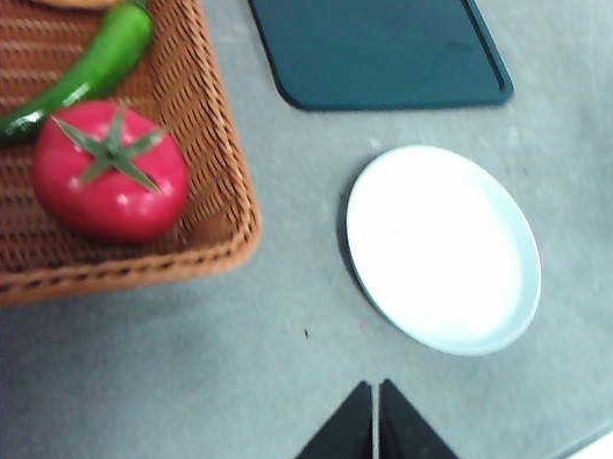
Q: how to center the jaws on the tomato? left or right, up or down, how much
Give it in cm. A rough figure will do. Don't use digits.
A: fourteen centimetres to the left, then two centimetres up
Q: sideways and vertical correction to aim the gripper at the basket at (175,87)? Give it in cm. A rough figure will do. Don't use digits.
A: fourteen centimetres to the left, then six centimetres up
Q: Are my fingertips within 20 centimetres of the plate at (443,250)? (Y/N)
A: N
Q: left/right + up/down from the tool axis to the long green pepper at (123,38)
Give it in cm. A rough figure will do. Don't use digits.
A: seventeen centimetres to the left, then nine centimetres up
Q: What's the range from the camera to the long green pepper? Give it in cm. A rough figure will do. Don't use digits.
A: thirty-five centimetres
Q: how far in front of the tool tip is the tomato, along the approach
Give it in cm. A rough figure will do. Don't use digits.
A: seventeen centimetres
